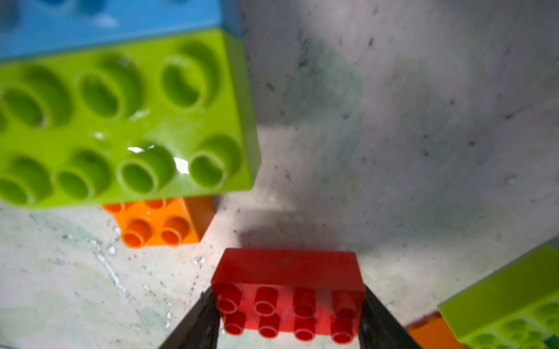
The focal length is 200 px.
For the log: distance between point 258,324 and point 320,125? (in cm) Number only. 9
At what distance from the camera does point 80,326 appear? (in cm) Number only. 15
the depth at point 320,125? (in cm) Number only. 8
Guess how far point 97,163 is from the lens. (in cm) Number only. 5
